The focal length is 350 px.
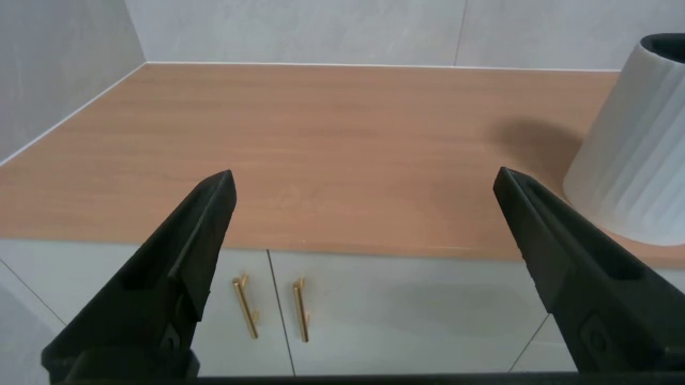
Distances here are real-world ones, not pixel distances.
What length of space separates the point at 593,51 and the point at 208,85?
930mm

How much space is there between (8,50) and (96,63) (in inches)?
7.46

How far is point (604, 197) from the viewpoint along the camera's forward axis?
42.7 centimetres

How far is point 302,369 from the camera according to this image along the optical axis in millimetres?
710

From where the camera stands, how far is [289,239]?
0.429 meters

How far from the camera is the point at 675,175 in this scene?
0.369 metres

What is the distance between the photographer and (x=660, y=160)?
0.369 m

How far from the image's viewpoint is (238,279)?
1.568 ft

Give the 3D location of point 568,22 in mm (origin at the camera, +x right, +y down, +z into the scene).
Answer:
(528, -405, 805)

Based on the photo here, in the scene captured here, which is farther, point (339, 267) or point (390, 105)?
point (390, 105)

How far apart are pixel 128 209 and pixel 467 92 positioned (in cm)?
68.7

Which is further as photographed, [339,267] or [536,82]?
[536,82]

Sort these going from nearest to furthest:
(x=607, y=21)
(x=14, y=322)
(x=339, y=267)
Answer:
1. (x=339, y=267)
2. (x=14, y=322)
3. (x=607, y=21)

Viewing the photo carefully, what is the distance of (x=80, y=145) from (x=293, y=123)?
372 mm

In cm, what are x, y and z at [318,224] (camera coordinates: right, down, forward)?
(-3.1, 3.6, 44.9)

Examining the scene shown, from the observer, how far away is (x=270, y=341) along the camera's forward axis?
634 millimetres

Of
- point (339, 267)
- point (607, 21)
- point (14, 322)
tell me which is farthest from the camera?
point (607, 21)

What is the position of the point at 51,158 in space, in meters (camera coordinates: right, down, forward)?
(-0.482, -0.062, 0.568)

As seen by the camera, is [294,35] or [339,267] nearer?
[339,267]

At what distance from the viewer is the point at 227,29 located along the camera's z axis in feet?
2.775

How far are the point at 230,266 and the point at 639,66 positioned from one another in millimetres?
525

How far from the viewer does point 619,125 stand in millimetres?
394

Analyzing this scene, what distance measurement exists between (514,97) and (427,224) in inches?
18.50
